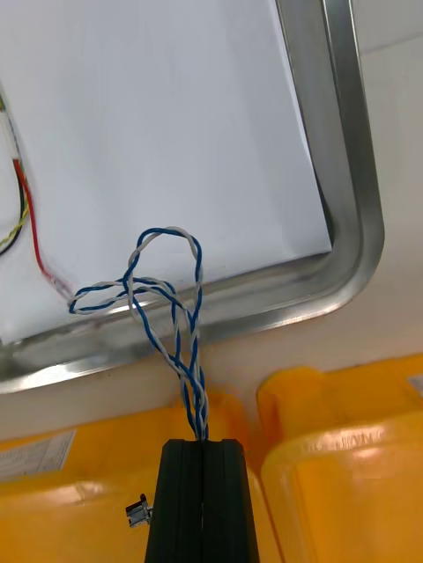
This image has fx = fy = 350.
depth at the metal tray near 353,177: 159 mm
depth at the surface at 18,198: 195 mm
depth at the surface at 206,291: 207 mm
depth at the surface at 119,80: 173 mm
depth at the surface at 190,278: 208 mm
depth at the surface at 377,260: 171 mm
